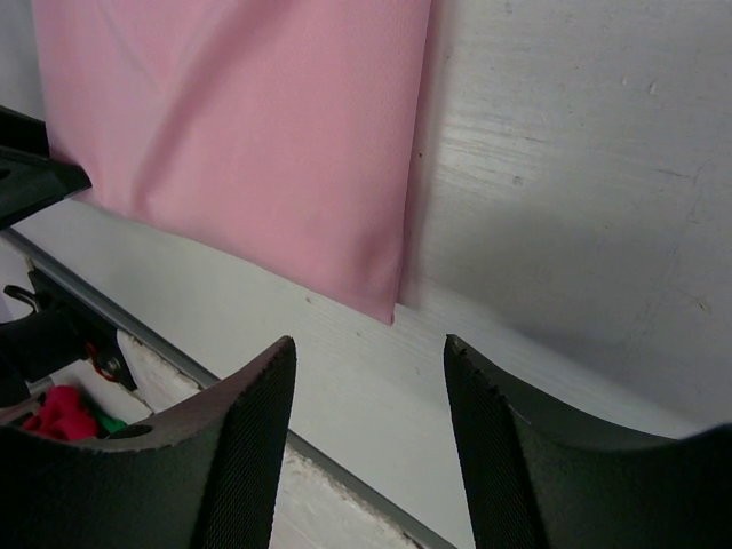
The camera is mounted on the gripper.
Are the camera and point (177, 50) separated by more than 0.33 m?
Answer:
No.
At what distance from the camera does point (586, 262) appear, in m? A rough figure will do.
Answer:
0.13 m.
So which is further, point (40, 319) or point (440, 49)?
Answer:
Point (40, 319).
I'd like the distance from the camera to point (224, 52). Answer in m. A rough figure will do.
Answer:
0.16 m.
